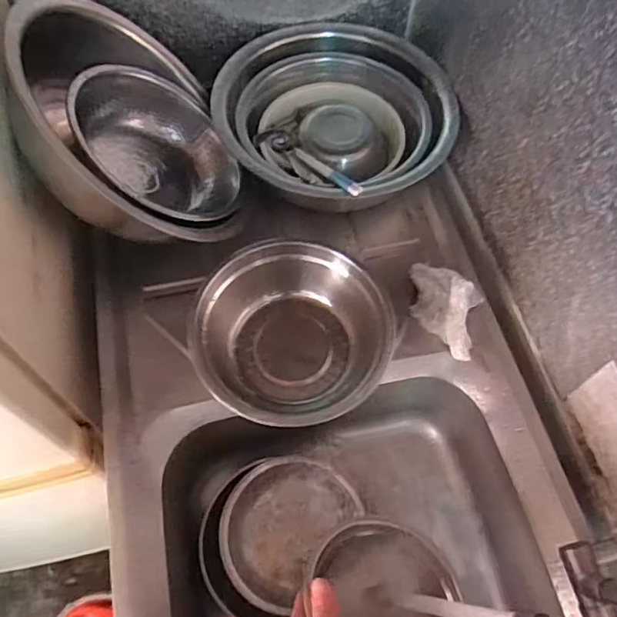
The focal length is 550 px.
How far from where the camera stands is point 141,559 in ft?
1.90

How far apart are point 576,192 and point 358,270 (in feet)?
0.82

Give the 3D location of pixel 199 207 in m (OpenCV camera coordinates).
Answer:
(-0.151, -0.141, 0.760)

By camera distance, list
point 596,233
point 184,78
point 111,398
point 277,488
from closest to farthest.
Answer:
1. point 596,233
2. point 111,398
3. point 277,488
4. point 184,78

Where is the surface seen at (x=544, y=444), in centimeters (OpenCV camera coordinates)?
(27.5, 15.9, 63.9)

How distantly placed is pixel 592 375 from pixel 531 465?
0.427 ft

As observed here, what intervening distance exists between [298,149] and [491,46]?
0.935 feet

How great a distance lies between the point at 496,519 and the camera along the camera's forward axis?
0.71 m

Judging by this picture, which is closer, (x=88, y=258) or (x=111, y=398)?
(x=111, y=398)

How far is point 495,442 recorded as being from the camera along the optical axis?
2.198ft

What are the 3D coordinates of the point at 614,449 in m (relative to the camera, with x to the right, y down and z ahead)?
(0.321, 0.148, 0.574)

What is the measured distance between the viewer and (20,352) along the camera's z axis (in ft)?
1.74

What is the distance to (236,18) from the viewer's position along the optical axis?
82.9 cm

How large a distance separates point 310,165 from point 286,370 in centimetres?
28.7

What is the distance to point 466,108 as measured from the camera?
0.76 m

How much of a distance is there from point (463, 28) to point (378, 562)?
675 mm

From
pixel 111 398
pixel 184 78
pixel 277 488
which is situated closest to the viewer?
pixel 111 398

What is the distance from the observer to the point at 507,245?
0.72 meters

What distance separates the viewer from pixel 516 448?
0.65 meters

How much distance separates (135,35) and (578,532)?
825 millimetres

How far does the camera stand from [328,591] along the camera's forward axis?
0.48m

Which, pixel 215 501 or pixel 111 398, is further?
pixel 215 501

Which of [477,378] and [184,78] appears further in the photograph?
[184,78]
